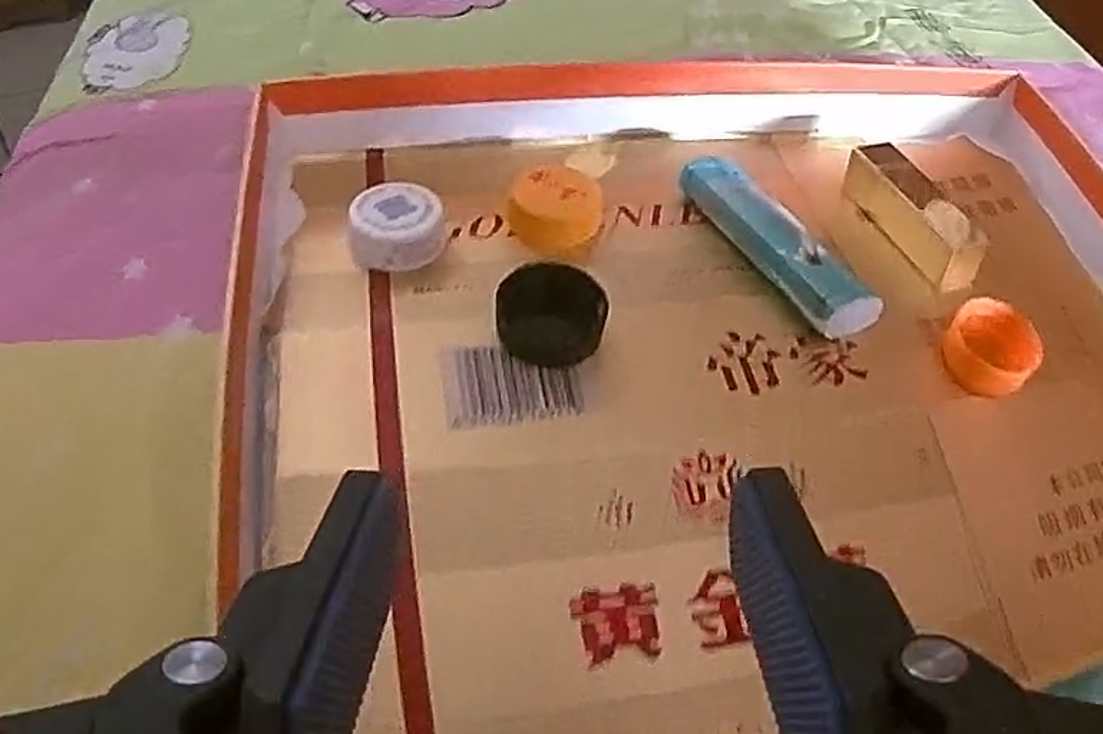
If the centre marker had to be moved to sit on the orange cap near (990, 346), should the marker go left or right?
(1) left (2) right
(2) right

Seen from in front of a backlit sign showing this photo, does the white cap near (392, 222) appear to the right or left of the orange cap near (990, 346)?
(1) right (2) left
(2) left

